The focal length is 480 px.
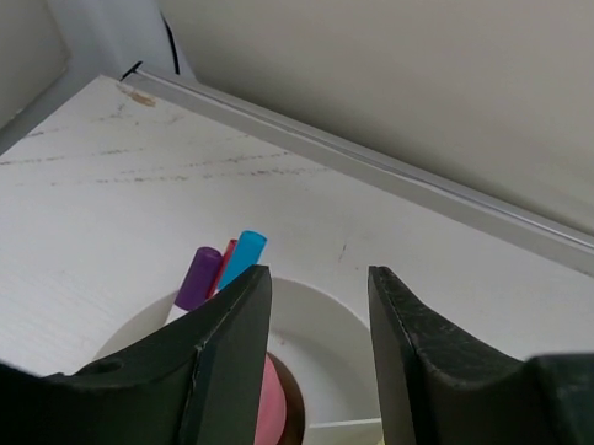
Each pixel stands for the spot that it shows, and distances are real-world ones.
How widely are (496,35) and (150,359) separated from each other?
0.910 feet

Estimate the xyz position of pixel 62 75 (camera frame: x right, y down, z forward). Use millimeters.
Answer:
(-258, -162, 549)

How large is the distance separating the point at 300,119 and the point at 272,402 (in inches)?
14.13

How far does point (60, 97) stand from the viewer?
1.821 ft

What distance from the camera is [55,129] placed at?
1.426 feet

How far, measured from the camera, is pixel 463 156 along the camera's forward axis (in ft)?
1.23

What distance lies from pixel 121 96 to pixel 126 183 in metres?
0.11

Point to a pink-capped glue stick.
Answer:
(266,411)

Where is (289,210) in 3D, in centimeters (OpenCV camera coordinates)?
(-0.5, -0.9, 37.5)

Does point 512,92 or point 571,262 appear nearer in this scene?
point 512,92

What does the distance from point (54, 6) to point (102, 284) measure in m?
0.33

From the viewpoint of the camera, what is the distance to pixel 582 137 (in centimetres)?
29.3

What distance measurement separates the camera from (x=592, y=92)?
0.27 meters

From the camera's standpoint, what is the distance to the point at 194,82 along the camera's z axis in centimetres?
48.5

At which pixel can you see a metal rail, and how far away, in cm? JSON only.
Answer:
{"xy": [432, 181], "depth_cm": 39.7}

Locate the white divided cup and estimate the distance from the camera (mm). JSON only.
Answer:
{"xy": [333, 331], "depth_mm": 242}

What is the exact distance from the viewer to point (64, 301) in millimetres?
340

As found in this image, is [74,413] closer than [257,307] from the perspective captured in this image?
Yes

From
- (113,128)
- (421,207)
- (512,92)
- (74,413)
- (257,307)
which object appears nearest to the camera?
(74,413)

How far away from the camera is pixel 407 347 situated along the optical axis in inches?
3.20
